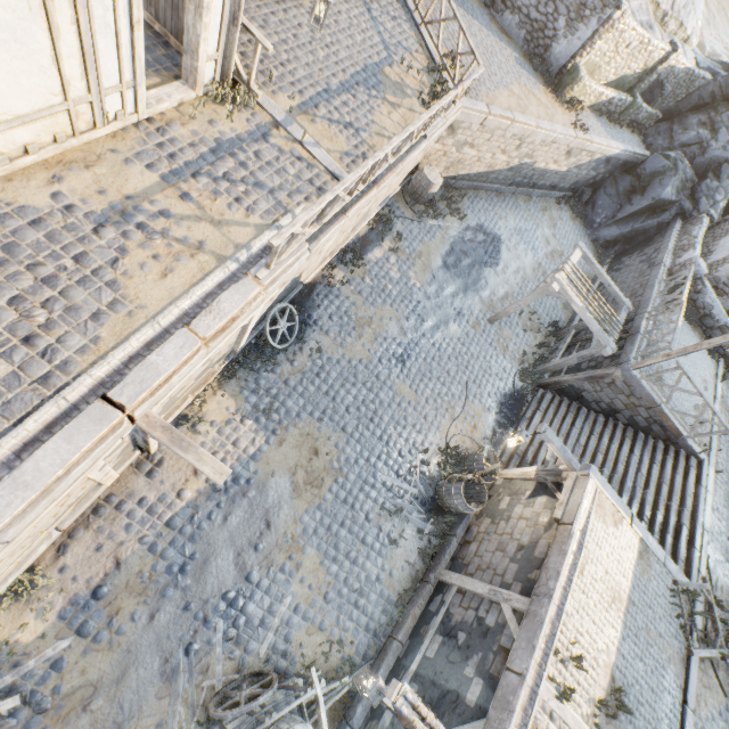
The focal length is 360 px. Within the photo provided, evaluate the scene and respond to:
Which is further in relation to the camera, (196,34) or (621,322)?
(621,322)

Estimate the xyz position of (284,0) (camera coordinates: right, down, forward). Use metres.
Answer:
(-2.10, -9.53, 9.55)

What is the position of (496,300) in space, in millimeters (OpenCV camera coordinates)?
(5414, -2648, 15000)

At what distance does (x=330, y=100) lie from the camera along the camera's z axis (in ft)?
29.8

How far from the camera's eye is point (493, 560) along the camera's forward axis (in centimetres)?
883

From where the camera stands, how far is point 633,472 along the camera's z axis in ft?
38.4

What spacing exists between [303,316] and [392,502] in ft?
18.8

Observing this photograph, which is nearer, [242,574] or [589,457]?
[242,574]

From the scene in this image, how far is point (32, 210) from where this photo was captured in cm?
516

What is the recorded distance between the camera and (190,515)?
300 inches

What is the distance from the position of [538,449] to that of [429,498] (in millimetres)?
4521

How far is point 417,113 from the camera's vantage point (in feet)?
35.3

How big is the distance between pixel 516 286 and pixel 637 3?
18.1 meters

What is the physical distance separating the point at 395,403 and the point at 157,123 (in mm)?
8465

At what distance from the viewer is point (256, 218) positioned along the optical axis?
689 cm

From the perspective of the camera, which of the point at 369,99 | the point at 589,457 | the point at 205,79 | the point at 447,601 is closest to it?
the point at 205,79

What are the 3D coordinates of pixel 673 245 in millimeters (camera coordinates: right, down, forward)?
(14887, -5730, 17547)

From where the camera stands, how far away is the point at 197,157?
6.72 metres

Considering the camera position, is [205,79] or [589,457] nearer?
[205,79]

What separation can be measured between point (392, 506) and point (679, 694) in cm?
722

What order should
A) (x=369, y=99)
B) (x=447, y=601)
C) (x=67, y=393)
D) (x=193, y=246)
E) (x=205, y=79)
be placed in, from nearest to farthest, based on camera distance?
(x=67, y=393), (x=193, y=246), (x=205, y=79), (x=447, y=601), (x=369, y=99)

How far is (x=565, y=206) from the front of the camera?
21.0m

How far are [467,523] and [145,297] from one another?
377 inches
